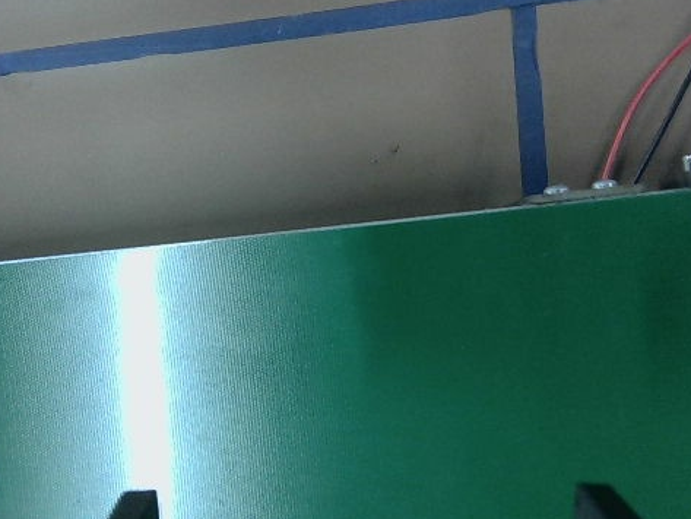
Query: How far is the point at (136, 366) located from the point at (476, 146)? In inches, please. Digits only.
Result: 6.3
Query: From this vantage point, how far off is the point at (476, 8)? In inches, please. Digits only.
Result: 11.1
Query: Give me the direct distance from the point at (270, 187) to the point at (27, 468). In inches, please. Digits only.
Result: 5.7
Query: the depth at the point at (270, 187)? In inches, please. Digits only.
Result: 11.5
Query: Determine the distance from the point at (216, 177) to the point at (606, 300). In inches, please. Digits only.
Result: 6.6
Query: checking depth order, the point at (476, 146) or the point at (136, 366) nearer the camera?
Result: point at (136, 366)
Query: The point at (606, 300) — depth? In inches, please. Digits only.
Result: 8.3
